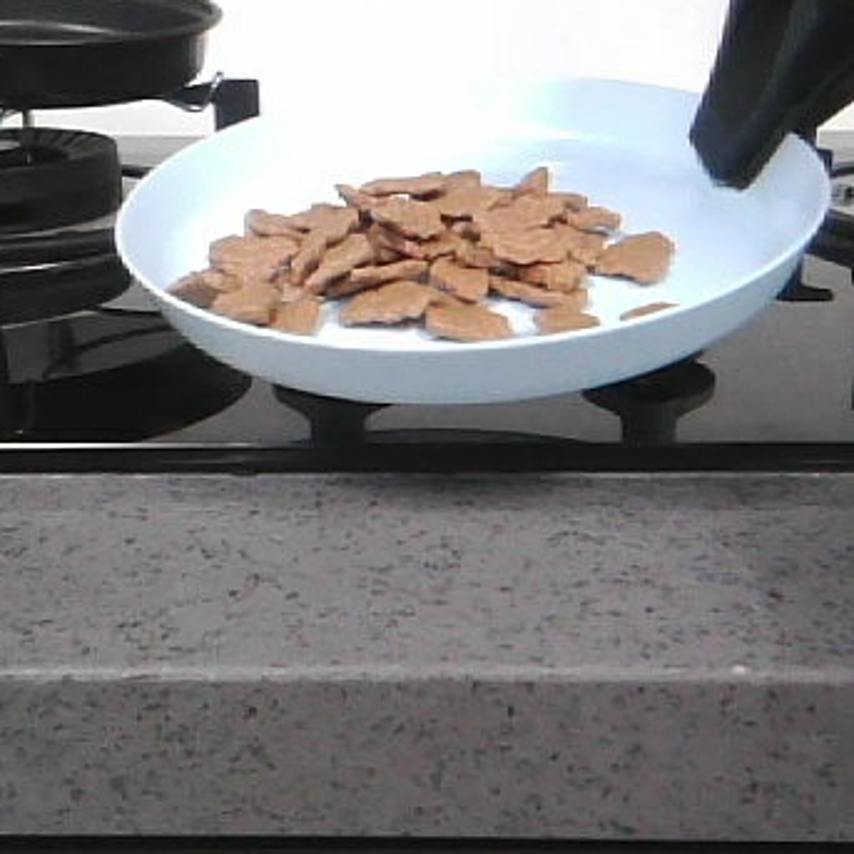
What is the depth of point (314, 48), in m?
0.768
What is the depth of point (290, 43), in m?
0.768
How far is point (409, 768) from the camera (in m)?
0.241
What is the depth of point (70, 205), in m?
0.497
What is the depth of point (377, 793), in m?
0.243
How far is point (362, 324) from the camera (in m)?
0.295
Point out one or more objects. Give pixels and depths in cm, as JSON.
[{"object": "brown meat slices pile", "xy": [501, 255], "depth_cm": 30.0}]
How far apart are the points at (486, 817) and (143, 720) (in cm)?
7.0
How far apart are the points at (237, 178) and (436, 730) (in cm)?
20.6
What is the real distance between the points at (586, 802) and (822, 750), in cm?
4.7
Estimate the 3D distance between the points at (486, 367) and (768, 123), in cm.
13.5
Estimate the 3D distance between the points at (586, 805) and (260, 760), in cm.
6.5
